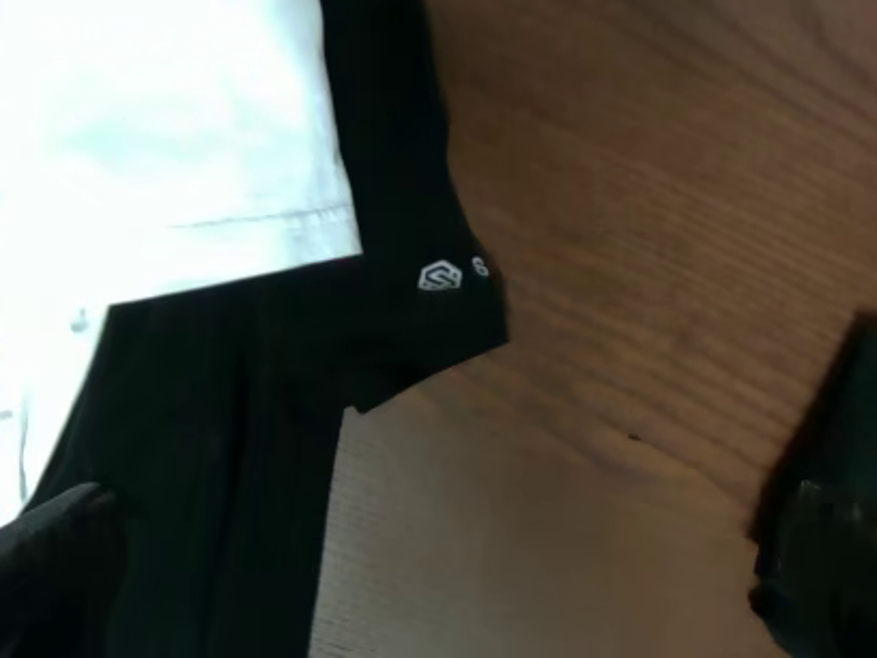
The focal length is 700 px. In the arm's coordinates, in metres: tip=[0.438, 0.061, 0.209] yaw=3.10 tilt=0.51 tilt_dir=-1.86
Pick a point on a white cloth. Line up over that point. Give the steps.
White cloth: pixel (52, 155)
Going straight down, the gripper lands at: (388, 373)
Gap right in the image: about -0.131 m
Gap up in the image: about 0.084 m
Image right, in the arm's axes = (cos(yaw), sin(yaw)) = (cos(3.10), sin(3.10)) = (-0.999, 0.042)
Image up, in the arm's axes = (-sin(yaw), cos(yaw)) = (-0.042, -0.999)
Move = gap right * image right + gap up * image up = -0.131 * (-0.999, 0.042) + 0.084 * (-0.042, -0.999) = (0.127, -0.089) m
New position = tip + move = (0.438, 0.061) + (0.127, -0.089) = (0.565, -0.028) m
Distance to move = sqrt(0.127^2 + (-0.089)^2) = 0.155 m
Lined up before moving (within 0.02 m)? 0.155 >= 0.02, so no
